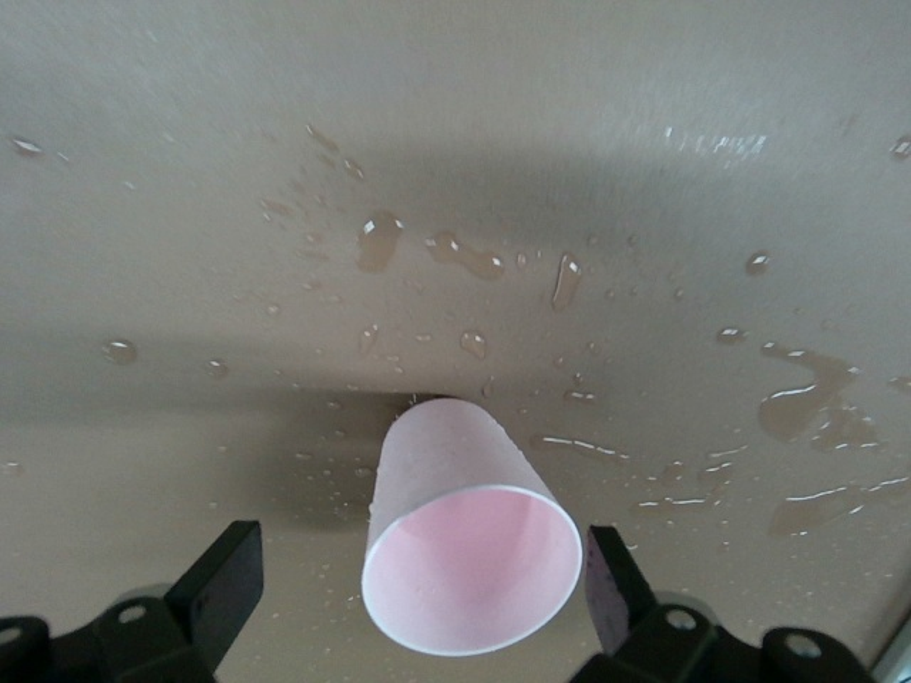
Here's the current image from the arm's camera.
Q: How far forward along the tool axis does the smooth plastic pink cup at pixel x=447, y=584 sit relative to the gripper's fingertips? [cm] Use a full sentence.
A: Depth-wise, along the approach, the smooth plastic pink cup at pixel x=447, y=584 lies in front of the fingers by 5 cm.
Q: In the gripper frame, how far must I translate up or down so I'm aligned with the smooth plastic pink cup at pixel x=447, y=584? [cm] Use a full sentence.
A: The TCP, moving up or down in gripper coordinates to center on the smooth plastic pink cup at pixel x=447, y=584, needs to go 4 cm down.
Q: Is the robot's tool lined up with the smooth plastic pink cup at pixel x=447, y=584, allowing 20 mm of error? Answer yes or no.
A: No.
